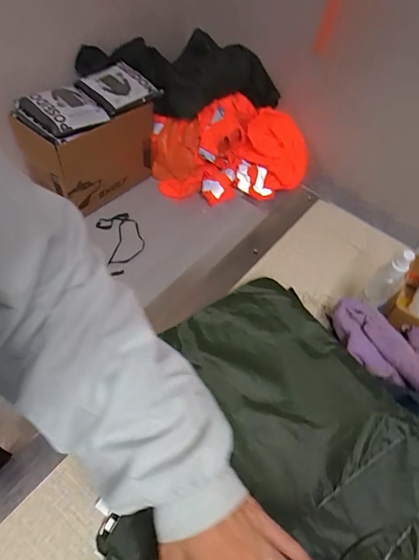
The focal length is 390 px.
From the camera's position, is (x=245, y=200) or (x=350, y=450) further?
(x=245, y=200)

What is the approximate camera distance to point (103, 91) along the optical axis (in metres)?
1.474

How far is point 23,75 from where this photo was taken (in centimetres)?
140.2

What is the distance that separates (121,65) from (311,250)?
1.199 m

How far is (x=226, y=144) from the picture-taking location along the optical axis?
68.03 inches

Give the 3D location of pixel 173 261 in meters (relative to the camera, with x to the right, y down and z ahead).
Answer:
(-0.181, -0.092, 1.959)

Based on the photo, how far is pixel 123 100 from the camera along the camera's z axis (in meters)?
1.517

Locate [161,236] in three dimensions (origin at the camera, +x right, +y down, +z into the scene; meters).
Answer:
(-0.235, -0.212, 1.937)

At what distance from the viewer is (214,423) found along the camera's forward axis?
33.8 centimetres

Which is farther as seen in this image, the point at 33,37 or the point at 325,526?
the point at 33,37

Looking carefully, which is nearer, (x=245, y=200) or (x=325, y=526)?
(x=325, y=526)

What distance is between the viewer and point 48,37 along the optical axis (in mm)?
1409

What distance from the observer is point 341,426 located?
46.1cm

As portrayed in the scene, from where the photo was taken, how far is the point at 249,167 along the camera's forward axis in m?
1.793

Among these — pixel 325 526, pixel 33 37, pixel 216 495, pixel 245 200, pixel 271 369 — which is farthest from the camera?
pixel 245 200

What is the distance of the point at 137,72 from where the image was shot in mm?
1449

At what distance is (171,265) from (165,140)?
0.591 m

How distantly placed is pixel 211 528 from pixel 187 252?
5.410 ft

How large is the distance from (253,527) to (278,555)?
0.027m

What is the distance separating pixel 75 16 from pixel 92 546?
5.204 ft

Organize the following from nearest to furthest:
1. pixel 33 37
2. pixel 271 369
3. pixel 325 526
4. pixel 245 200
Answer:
pixel 325 526 → pixel 271 369 → pixel 33 37 → pixel 245 200

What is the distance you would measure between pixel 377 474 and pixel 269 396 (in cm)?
14.5

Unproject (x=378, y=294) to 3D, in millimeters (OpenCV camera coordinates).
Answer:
(245, 21, 568)
